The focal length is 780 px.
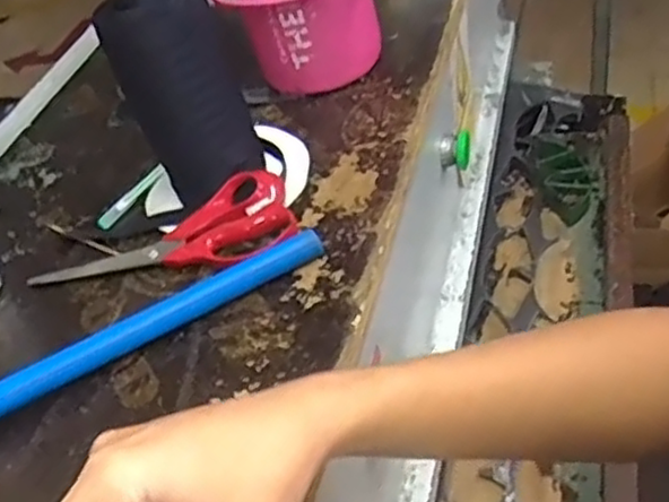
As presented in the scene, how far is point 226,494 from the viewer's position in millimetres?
311

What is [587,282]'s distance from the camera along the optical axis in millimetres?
907

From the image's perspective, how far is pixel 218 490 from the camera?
0.310 m

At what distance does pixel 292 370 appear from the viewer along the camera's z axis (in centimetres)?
47.4

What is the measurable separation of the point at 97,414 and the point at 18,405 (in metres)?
0.055

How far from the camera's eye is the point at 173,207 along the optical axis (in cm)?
63.1

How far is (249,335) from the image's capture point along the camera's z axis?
50.5cm

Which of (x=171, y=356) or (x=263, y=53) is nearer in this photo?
(x=171, y=356)

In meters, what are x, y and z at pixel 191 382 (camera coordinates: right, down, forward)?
(-0.089, 0.082, 0.489)

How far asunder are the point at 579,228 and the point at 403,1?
14.28 inches

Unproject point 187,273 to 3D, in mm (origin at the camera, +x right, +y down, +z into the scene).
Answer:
(-107, 16, 568)

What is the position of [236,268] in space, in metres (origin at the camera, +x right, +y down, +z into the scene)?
(-0.067, 0.012, 0.535)

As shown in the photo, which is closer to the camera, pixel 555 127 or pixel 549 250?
pixel 549 250

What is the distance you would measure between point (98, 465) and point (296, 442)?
0.261 ft

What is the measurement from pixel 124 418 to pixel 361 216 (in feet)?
0.709

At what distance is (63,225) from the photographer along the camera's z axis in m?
0.654

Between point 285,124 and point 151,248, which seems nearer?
point 151,248

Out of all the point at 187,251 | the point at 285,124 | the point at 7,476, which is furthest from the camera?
the point at 285,124

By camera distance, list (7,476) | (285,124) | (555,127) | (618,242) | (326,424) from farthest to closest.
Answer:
(555,127)
(618,242)
(285,124)
(7,476)
(326,424)

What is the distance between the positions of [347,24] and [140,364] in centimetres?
34.1

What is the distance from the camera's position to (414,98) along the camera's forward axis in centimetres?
67.5

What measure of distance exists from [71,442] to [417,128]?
358 mm

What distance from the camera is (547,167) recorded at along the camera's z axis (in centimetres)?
103.8
